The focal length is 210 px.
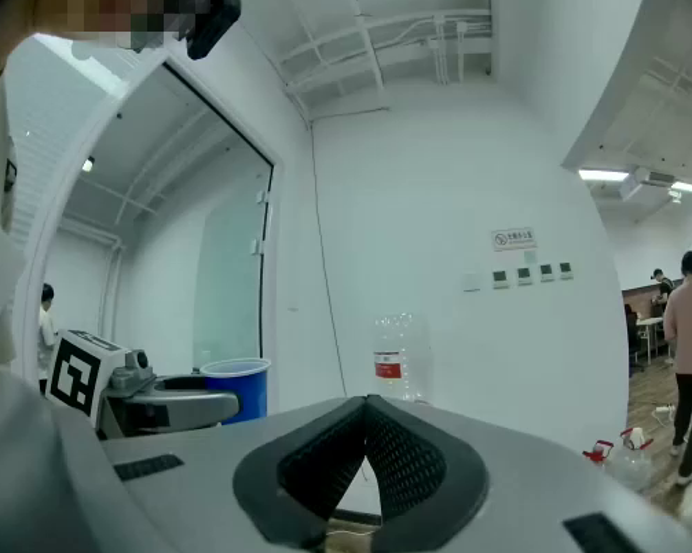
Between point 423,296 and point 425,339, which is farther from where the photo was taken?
point 423,296

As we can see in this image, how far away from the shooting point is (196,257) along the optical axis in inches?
60.36

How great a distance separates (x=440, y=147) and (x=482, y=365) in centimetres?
132.4

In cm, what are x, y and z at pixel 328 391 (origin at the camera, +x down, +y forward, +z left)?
(63.9, 106.1, 10.9)

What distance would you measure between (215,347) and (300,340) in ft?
1.876

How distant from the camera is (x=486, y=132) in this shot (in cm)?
107.7

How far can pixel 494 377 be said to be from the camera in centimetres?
78.2

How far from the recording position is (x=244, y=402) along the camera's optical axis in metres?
0.164

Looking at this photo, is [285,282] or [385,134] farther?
[385,134]

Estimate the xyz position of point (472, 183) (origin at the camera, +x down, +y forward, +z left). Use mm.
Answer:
(-559, 1042, -724)

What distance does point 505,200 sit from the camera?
3.115 ft

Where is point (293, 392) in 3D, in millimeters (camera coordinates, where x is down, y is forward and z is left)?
(633, 1034, 299)

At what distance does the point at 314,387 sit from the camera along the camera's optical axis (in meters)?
1.095

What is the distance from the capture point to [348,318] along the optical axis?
1127 mm

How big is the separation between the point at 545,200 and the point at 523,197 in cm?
14.1

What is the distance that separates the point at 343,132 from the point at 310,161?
14.09 inches

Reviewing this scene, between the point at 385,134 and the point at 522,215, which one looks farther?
the point at 385,134

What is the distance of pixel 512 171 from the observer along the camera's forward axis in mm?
963

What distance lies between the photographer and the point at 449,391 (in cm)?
85.0

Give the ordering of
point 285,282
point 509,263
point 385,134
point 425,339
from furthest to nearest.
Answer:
point 385,134
point 285,282
point 509,263
point 425,339

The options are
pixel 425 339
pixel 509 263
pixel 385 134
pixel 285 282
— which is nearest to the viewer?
pixel 425 339

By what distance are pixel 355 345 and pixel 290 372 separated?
0.386 m

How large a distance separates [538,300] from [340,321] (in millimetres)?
1057
